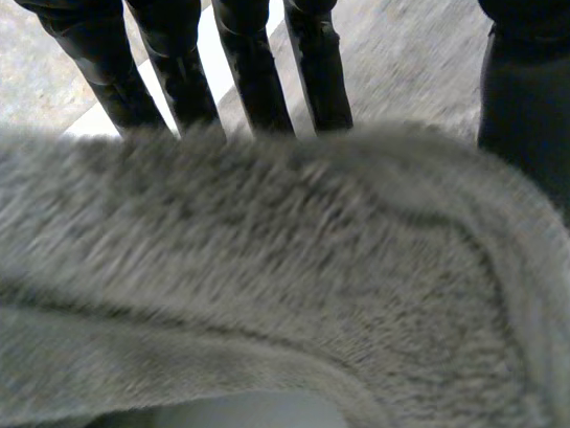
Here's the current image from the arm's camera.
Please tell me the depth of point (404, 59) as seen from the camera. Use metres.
Approx. 0.266 metres.

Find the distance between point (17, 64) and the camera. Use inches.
Approx. 21.4 inches.

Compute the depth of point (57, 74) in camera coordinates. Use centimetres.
Approx. 57.1 centimetres.

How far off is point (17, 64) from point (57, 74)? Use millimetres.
Approx. 44 millimetres.

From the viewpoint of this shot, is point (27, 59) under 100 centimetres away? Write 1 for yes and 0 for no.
1

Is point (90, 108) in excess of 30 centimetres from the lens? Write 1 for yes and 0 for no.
1

